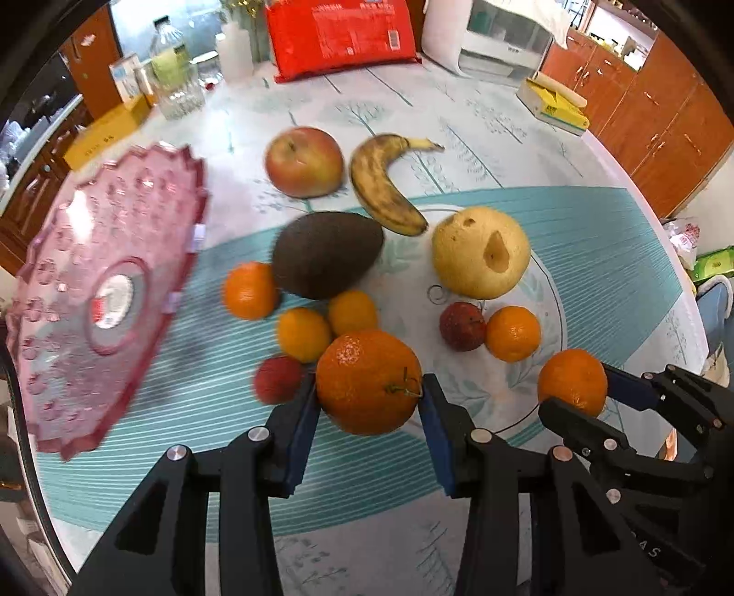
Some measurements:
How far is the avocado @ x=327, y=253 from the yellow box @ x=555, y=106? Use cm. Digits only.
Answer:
53.8
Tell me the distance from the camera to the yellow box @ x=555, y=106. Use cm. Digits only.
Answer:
32.7
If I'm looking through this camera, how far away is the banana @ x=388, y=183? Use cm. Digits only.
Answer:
21.3
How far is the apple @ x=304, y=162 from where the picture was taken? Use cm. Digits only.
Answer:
19.2
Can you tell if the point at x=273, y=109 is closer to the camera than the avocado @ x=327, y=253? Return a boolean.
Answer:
false
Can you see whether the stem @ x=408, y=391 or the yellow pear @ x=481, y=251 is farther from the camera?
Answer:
yellow pear
